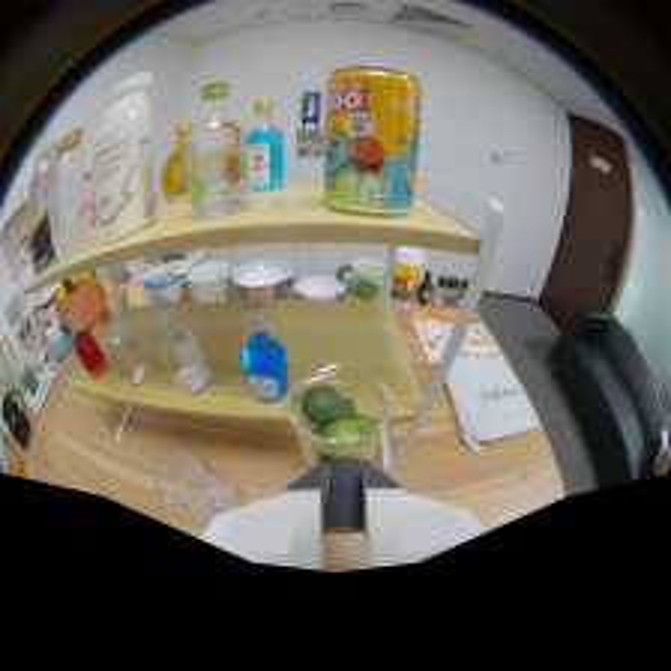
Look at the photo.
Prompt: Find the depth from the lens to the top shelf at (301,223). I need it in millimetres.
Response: 119mm.

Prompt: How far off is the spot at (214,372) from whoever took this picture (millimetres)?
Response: 263mm.

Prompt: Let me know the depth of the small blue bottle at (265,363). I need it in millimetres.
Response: 207mm.

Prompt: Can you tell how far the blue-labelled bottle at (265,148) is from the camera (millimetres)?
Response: 178mm.

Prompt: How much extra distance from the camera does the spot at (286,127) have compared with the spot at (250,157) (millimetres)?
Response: 1160mm.

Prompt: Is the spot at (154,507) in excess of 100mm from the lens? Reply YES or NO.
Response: YES.

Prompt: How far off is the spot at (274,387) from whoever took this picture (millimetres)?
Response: 223mm.

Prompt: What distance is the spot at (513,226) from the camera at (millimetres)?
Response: 1798mm.

